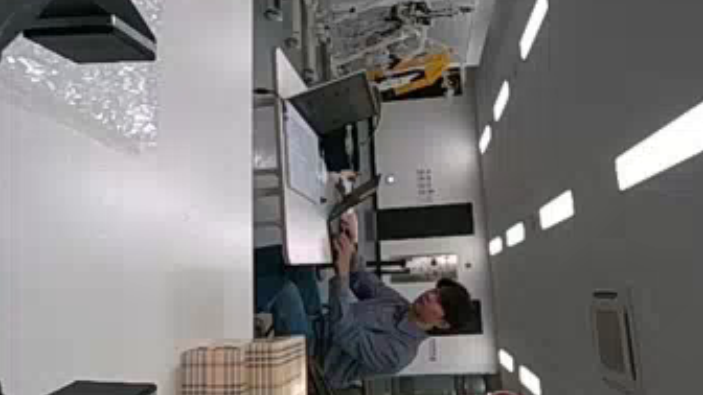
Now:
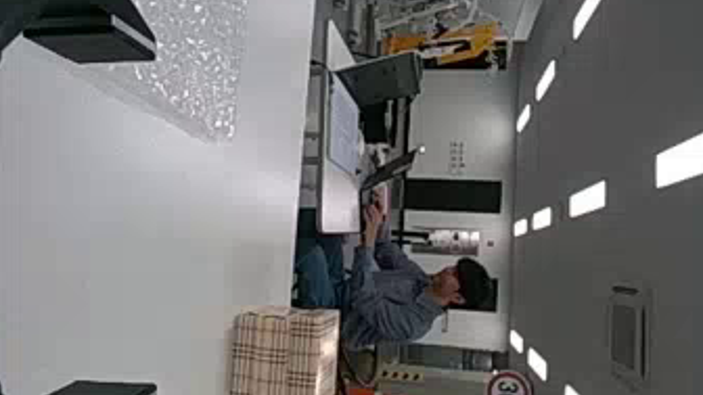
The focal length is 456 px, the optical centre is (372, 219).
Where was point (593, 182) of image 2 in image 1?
[559, 193]
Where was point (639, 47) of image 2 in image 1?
[584, 59]
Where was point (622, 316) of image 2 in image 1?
[606, 321]
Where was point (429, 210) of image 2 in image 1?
[404, 238]
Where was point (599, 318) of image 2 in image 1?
[584, 326]
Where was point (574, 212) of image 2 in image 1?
[545, 224]
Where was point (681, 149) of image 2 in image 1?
[636, 151]
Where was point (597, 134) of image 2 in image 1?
[557, 146]
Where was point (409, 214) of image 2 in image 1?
[384, 245]
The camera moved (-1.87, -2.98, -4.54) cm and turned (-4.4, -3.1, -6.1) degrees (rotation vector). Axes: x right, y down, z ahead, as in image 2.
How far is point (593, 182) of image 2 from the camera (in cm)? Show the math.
Match in image 1: (559, 193)
Lens distortion: small
Corrected for the turn = (559, 193) rotated by (4.4, 3.1, 6.1) degrees = (593, 179)
Disparity in y = 179 − 182 = -3 px, too small to triangulate
Depth by eye ≈ 478.4 cm
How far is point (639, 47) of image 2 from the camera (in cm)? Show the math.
Match in image 1: (584, 59)
Lens distortion: small
Corrected for the turn = (584, 59) rotated by (4.4, 3.1, 6.1) degrees = (640, 40)
Disparity in y = 40 − 47 = -7 px, too small to triangulate
Depth by eye ≈ 396.3 cm
